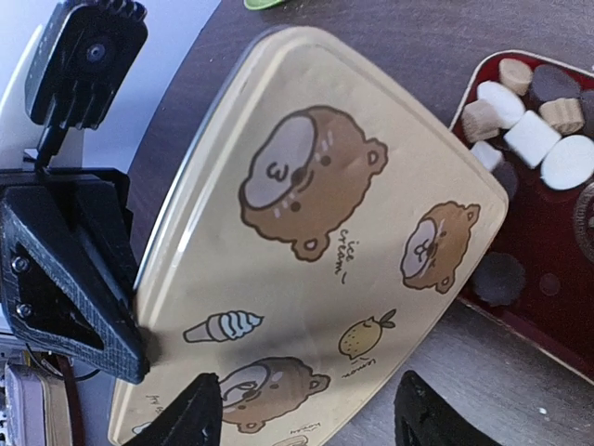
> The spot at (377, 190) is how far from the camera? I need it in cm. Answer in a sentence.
Seen from the camera, the spot at (377, 190) lies at a depth of 8.7 centimetres.
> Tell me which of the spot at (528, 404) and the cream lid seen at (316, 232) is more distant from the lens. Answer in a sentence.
From the camera's viewpoint, the farther of the spot at (528, 404) and the cream lid seen at (316, 232) is the spot at (528, 404).
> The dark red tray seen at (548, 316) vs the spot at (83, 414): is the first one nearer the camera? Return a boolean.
true
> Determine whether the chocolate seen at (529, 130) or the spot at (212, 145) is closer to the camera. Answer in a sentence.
Of the chocolate seen at (529, 130) and the spot at (212, 145), nearest the camera position is the spot at (212, 145).
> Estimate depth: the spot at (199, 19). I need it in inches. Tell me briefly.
The spot at (199, 19) is at a depth of 19.7 inches.
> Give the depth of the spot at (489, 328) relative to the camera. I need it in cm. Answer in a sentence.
In this image, the depth of the spot at (489, 328) is roughly 15.6 centimetres.
